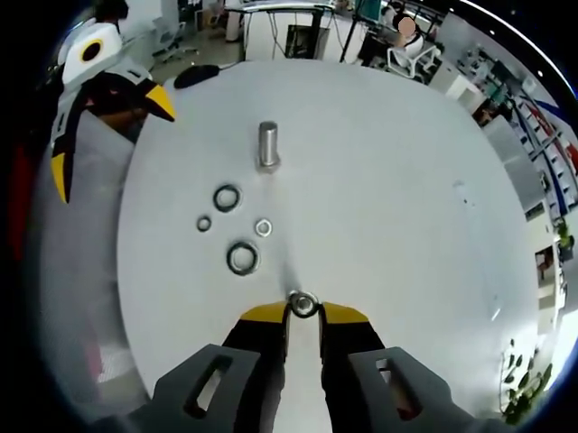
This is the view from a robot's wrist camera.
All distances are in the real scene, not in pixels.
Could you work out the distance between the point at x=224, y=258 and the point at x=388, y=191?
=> 8.8 inches
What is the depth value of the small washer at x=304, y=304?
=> 4.7 inches
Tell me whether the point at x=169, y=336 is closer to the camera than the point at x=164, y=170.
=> yes
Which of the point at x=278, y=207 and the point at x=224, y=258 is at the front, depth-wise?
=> the point at x=224, y=258
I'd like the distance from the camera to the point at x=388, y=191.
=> 9.5 inches
